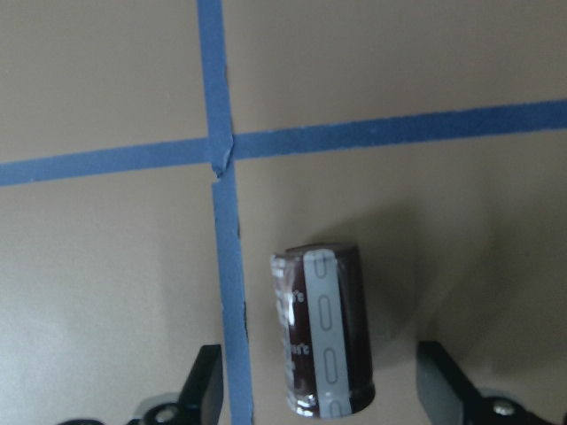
Operator: What's the camera's distance to the spot at (532, 204)? Reply in plain English.
Robot: Roughly 13.9 centimeters.
Operator: Kindly provide the distance between the capacitor @ (320, 328) and the spot at (446, 312). Reply in plain English.
Robot: Straight line: 5.1 centimeters.
Operator: camera to the spot at (531, 215) distance pls
Reply in plain English.
Robot: 13.9 centimeters or so.
Operator: As seen in the photo, which lies farther from the camera: the capacitor @ (320, 328) or the spot at (128, 80)? Reply in plain English.
Robot: The spot at (128, 80) lies farther out.
Operator: How far away from the viewer does the spot at (265, 133) sit? Reply in plain English.
Robot: That's 15.6 centimeters.
